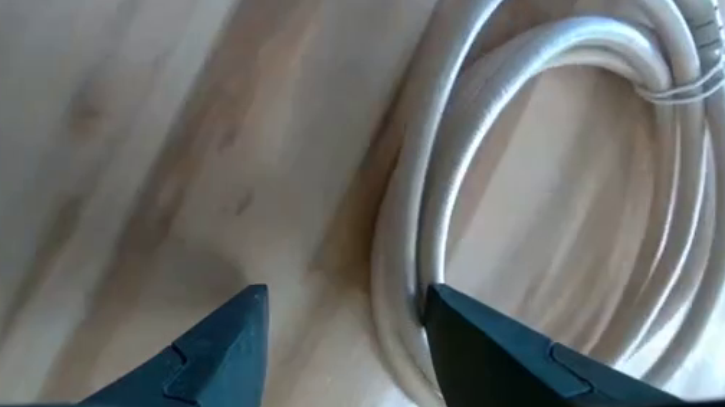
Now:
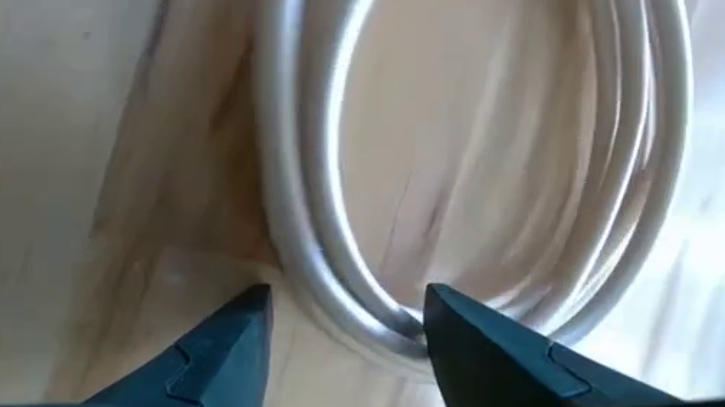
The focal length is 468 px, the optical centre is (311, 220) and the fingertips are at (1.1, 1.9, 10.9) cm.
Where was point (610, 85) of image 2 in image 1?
[664, 204]
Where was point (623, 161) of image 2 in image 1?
[676, 254]
